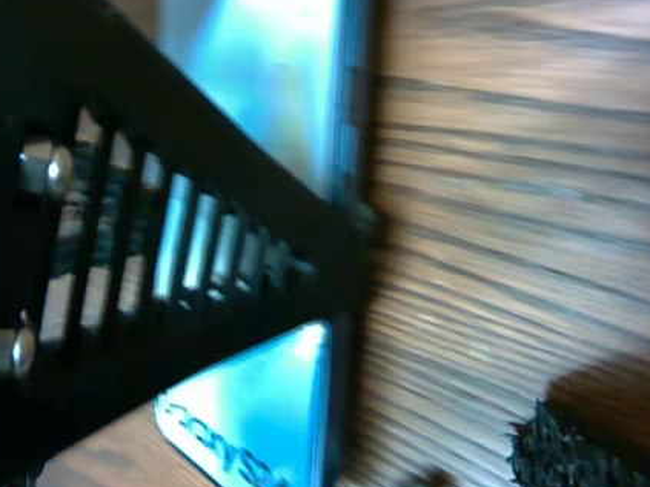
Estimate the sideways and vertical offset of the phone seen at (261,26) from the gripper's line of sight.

left 1 centimeter; up 7 centimeters

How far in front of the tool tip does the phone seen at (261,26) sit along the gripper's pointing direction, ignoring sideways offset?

7 centimeters

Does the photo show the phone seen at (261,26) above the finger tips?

yes

